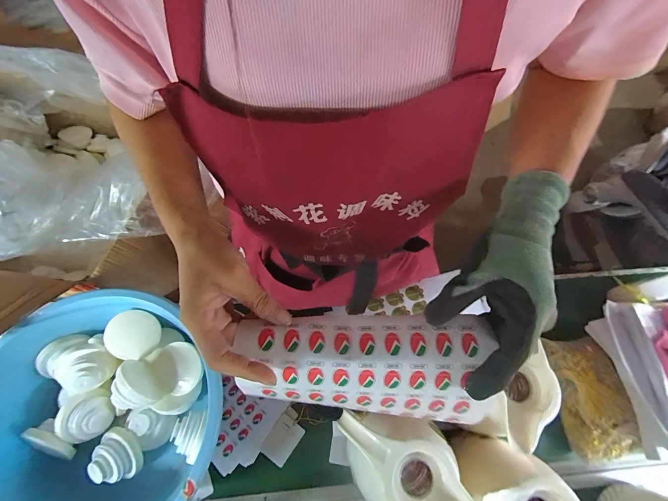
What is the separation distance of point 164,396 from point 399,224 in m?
0.464

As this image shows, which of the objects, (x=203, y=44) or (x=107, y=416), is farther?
(x=107, y=416)

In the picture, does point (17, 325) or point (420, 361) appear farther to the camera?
point (17, 325)

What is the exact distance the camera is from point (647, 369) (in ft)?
1.594

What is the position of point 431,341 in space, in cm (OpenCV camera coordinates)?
(8.6, 8.0, 27.0)

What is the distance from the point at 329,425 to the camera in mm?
553

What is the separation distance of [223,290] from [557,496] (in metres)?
0.458

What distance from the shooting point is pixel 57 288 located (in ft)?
1.798

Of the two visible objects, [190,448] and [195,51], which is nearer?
[195,51]

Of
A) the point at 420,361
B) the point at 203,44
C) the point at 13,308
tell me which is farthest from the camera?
the point at 13,308

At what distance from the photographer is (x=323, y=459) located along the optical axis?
0.530m

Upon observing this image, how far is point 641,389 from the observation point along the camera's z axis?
48.9cm

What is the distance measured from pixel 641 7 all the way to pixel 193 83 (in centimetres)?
32.4

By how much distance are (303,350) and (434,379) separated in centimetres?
11.7

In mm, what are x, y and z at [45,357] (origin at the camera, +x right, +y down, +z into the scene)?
(-474, 175, 508)

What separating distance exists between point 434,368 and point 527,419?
0.225 metres

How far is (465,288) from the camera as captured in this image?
254 millimetres

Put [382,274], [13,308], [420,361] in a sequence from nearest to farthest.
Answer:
1. [420,361]
2. [382,274]
3. [13,308]

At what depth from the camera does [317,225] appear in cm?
29.7

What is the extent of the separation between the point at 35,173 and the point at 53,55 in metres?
0.270

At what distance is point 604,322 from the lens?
1.746 ft

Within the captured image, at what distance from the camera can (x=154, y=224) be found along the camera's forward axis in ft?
2.064

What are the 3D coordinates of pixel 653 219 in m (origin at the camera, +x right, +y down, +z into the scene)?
(0.814, -0.079, 0.786)
